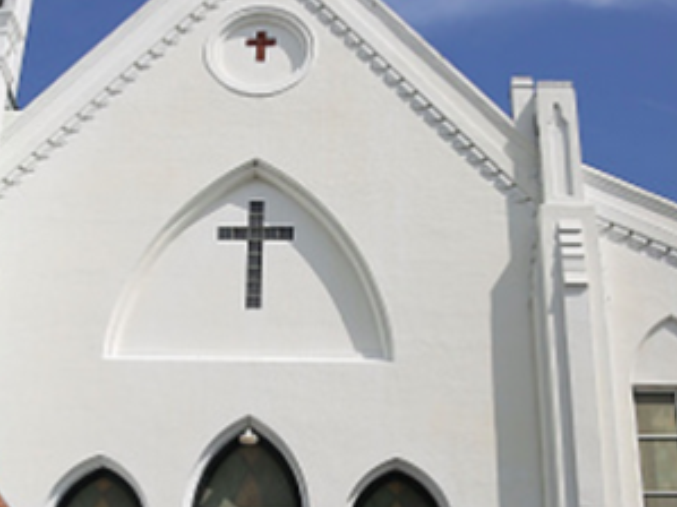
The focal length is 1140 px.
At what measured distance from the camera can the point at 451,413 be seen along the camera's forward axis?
16815 millimetres

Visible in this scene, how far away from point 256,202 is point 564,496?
7.01 metres

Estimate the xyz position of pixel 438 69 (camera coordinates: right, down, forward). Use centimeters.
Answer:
(169, -313, 1987)

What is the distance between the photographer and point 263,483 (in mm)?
16532

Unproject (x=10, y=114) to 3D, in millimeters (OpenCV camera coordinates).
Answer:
(-5581, -2350, 19400)

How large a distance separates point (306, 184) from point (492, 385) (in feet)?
14.8

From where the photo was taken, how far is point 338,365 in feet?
56.0

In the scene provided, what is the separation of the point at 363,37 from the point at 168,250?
5.09 metres

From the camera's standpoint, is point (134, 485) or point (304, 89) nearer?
point (134, 485)

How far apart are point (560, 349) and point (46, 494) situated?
25.4 ft

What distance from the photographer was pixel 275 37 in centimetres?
2036

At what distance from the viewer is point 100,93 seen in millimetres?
19390

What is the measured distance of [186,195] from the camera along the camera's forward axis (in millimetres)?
18534

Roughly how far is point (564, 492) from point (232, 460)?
4.85 meters

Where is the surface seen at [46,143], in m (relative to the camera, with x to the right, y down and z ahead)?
(-4.84, -1.80, 18.89)

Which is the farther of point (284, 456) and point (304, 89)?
point (304, 89)

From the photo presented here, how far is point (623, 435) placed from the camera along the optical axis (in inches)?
658

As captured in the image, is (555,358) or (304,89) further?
(304,89)

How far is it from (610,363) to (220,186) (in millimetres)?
6828

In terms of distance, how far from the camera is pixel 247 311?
59.1 feet

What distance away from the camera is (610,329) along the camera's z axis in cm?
1739
